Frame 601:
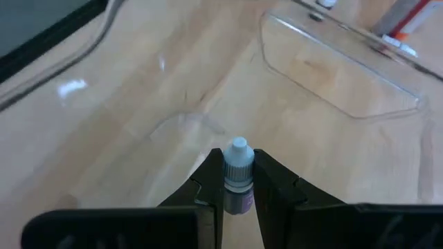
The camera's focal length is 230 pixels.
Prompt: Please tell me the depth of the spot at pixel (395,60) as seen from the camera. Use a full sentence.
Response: The range from the camera to the spot at pixel (395,60) is 24.5cm.

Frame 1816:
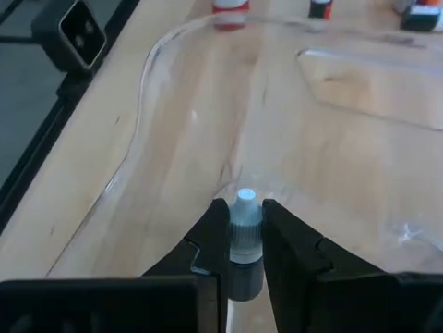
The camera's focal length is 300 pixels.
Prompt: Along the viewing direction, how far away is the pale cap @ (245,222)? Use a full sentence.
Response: The picture puts the pale cap @ (245,222) at a depth of 9.6cm.

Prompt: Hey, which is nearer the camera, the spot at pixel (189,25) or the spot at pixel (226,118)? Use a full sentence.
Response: Of the spot at pixel (189,25) and the spot at pixel (226,118), the lower depth value goes to the spot at pixel (226,118).

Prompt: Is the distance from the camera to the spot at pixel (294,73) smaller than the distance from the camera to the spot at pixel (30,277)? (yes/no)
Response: No.

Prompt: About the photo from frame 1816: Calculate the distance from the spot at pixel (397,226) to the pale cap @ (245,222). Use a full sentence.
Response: The spot at pixel (397,226) and the pale cap @ (245,222) are 12.1cm apart.

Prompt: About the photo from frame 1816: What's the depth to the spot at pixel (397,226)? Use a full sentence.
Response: The range from the camera to the spot at pixel (397,226) is 17.1cm.

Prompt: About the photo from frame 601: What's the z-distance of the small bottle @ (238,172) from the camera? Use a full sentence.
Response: The small bottle @ (238,172) lies at roughly 9.6cm from the camera.

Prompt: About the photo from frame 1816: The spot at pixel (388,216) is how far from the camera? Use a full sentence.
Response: From where the picture was taken, the spot at pixel (388,216) is about 17.4cm away.

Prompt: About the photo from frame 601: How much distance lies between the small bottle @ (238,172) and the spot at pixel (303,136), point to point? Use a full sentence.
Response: In the real scene, the small bottle @ (238,172) and the spot at pixel (303,136) are separated by 10.7cm, point to point.

